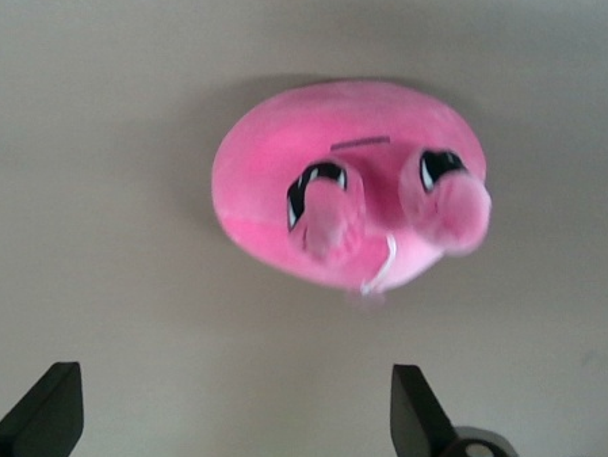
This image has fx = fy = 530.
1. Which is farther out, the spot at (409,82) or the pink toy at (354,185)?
spot at (409,82)
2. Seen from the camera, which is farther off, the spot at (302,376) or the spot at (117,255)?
spot at (302,376)
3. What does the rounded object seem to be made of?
It seems to be made of soft, plush fabric.
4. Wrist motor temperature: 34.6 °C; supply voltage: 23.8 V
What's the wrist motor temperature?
34.6 °C
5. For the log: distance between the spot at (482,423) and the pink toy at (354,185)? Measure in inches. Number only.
17.5
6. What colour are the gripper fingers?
Black or very dark grey
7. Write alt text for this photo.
A pink plush toy lies on a plain pale surface, with two dark gripper fingers at the bottom edge.
